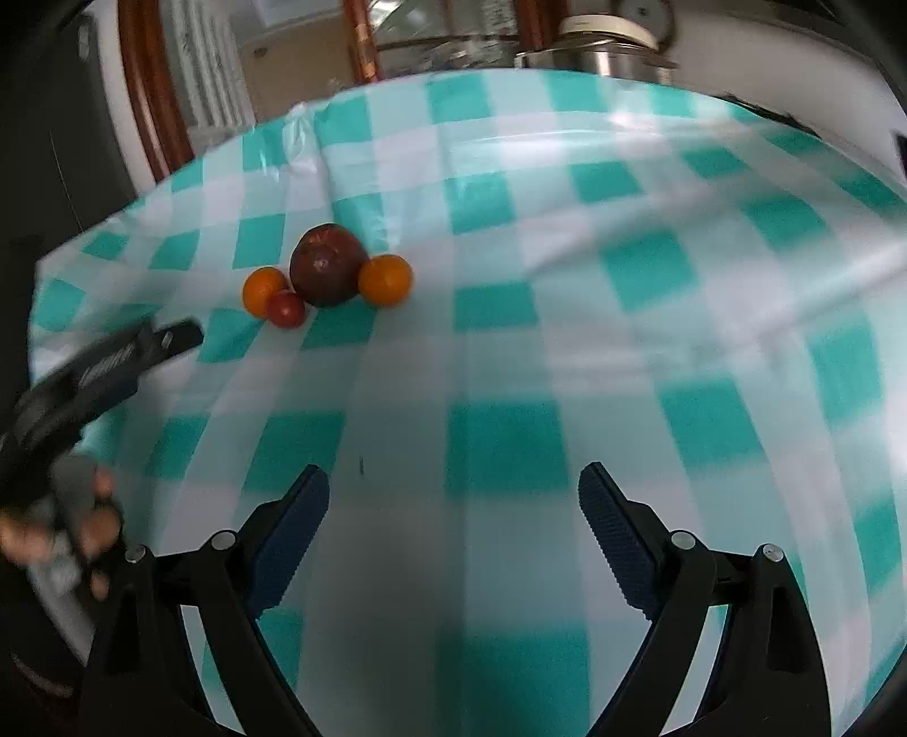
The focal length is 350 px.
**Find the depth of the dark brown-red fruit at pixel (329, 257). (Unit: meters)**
0.235 m

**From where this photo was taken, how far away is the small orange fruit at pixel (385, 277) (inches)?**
9.2 in

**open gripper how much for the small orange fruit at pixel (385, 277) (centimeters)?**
4.0 cm

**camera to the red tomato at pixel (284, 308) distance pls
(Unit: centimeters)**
24.0 cm

